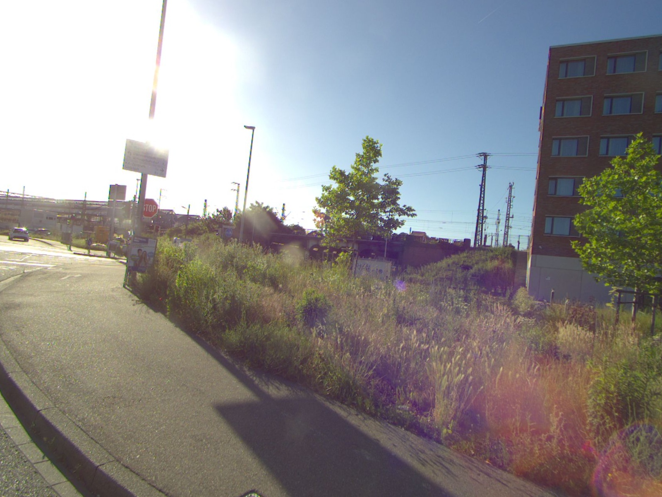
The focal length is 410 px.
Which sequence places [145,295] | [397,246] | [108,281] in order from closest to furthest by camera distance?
[145,295] → [108,281] → [397,246]

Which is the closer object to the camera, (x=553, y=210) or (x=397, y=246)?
(x=553, y=210)

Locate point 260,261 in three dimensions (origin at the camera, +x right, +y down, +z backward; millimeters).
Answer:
(-1955, 354, -11518)

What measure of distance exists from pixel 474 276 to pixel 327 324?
37855 millimetres

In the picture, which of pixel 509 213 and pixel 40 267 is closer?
pixel 40 267

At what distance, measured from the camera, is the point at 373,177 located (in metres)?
18.6

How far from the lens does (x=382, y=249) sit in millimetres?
54925

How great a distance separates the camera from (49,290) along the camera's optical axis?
29.8 ft

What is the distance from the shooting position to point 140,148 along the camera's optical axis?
10420 mm

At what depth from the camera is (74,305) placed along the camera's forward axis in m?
7.28

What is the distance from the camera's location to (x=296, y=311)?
630cm

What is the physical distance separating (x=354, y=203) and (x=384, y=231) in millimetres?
2149

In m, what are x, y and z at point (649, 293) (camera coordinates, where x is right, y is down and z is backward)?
(8.31, 1.12, -10.42)

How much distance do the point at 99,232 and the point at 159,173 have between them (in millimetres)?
63079

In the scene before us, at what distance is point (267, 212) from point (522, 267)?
37726 mm

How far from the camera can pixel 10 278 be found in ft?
36.4

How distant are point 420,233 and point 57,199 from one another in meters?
49.3

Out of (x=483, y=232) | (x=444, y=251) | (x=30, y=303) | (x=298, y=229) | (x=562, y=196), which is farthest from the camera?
(x=298, y=229)

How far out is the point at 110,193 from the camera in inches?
1363

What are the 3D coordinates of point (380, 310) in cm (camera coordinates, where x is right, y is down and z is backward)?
(92, 111, -761)

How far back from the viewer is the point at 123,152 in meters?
10.1

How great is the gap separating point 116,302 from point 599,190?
12.4 metres

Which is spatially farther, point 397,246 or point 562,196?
point 397,246
